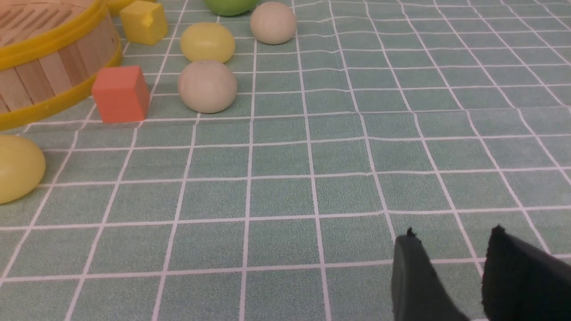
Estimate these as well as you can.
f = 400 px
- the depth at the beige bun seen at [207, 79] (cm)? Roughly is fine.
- 35cm
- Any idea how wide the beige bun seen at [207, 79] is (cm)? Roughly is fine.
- 5cm
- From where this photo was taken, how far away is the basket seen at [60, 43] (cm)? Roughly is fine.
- 35cm
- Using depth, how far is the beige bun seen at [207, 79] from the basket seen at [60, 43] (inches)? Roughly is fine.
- 5in
